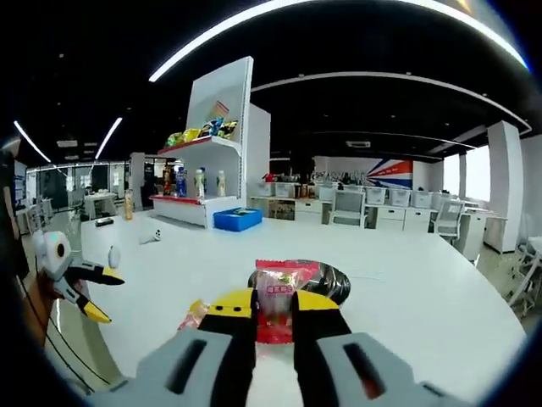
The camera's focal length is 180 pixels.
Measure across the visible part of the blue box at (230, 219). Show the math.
True size ≈ 30.6 cm
Opposite edges: (213, 219), (262, 219)
Apparent size = 262 − 213 = 49 px
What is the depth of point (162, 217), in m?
1.197
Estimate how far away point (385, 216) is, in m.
2.057
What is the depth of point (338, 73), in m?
2.058
